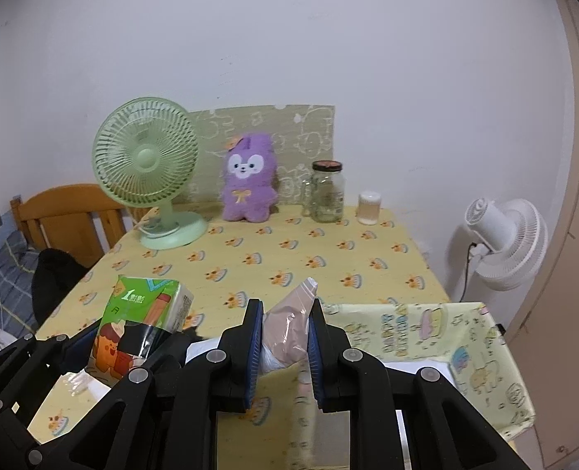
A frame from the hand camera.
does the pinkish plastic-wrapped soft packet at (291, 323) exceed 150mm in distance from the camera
No.
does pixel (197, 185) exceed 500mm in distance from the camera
Yes.
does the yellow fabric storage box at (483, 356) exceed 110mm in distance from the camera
Yes.
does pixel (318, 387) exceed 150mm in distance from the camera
No.
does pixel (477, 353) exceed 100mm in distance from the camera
Yes.
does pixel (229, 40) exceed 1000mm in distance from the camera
No.
